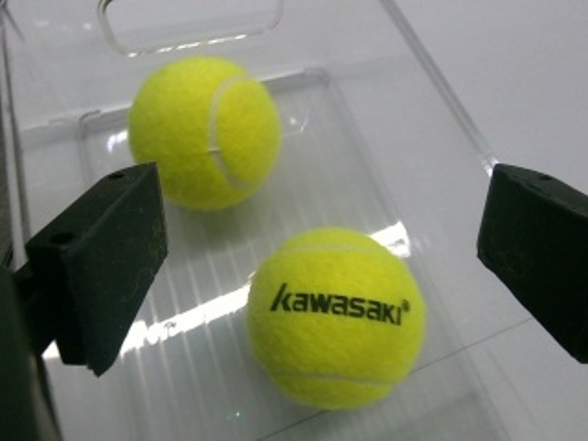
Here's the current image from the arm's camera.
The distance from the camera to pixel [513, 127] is 25 centimeters.
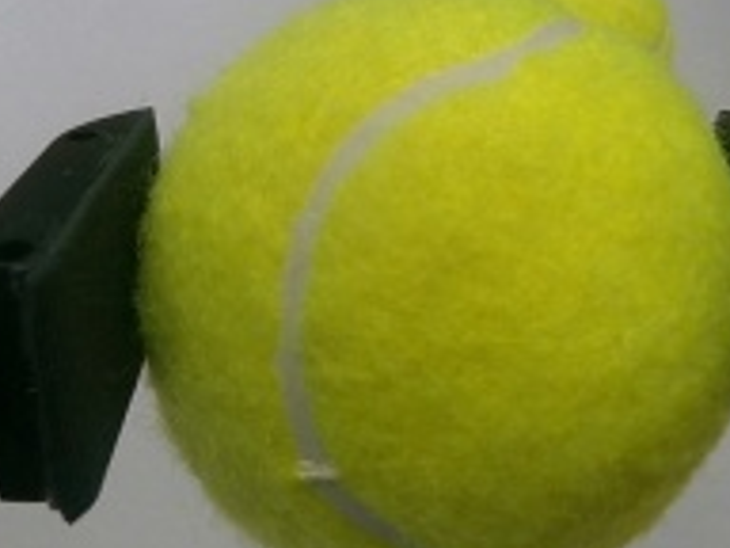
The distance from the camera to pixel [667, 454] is 8 centimeters.
